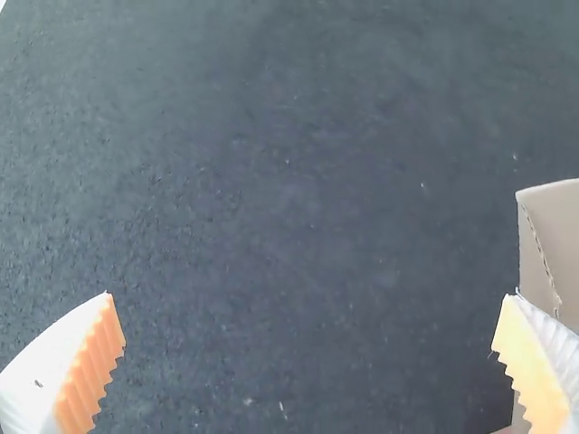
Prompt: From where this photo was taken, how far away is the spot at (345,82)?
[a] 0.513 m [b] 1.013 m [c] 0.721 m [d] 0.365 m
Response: d

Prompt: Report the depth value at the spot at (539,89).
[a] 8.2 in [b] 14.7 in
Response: b

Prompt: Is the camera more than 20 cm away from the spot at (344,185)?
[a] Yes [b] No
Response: a

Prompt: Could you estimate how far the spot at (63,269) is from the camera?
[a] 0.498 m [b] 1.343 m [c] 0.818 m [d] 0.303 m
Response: d

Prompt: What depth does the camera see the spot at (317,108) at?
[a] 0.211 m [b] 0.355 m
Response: b

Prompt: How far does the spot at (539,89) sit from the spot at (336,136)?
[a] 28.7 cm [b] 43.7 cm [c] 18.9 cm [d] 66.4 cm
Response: c

